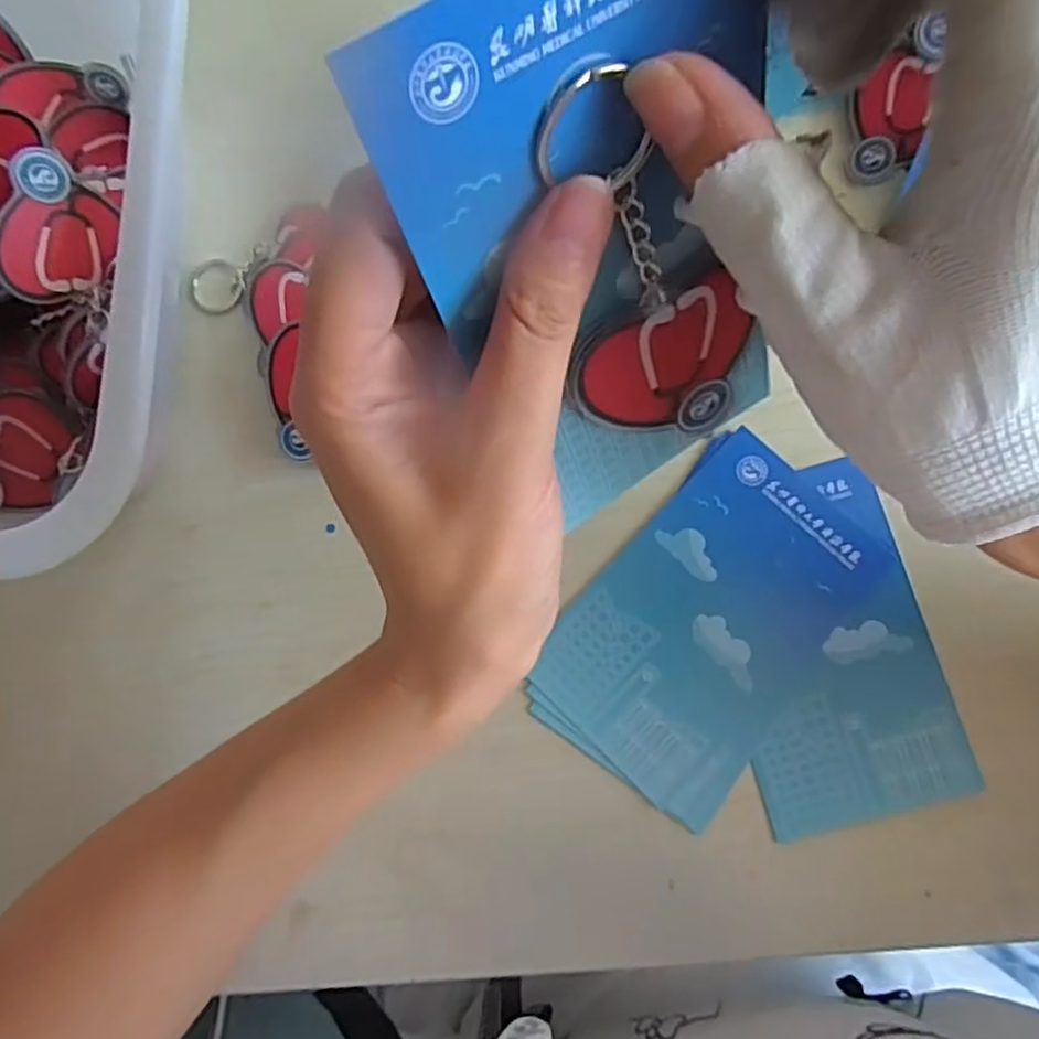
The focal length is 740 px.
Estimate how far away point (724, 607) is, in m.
0.288
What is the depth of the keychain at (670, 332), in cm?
16.8
